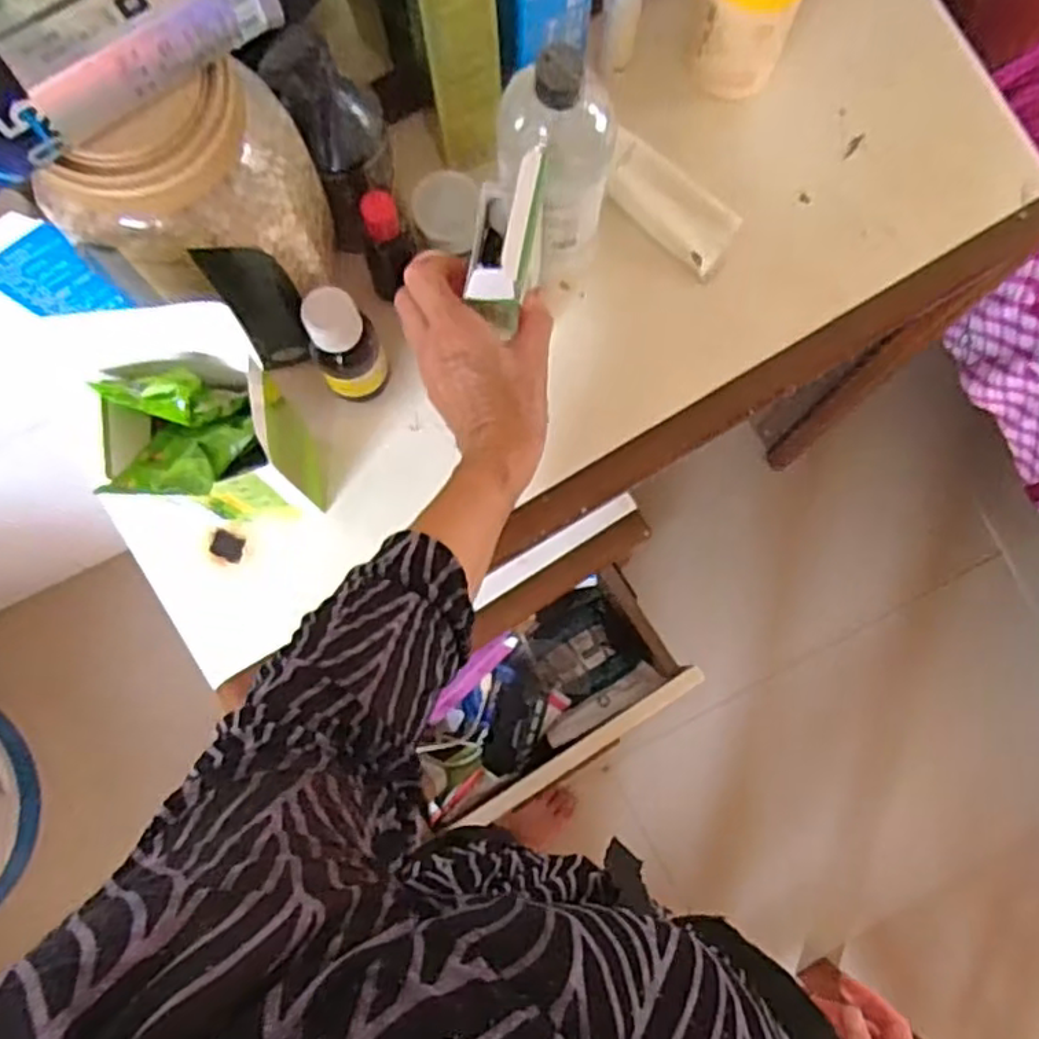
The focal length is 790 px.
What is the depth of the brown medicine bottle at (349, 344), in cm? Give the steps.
Endpoints: (321, 286), (367, 399)
Real span ≈ 8.5 cm
Apparent span = √((367 − 321)² + (399 − 286)²) = 122 px
Depth = focal length × real span / apparent span = 790 × 8.5 / 122 = 55.0 cm
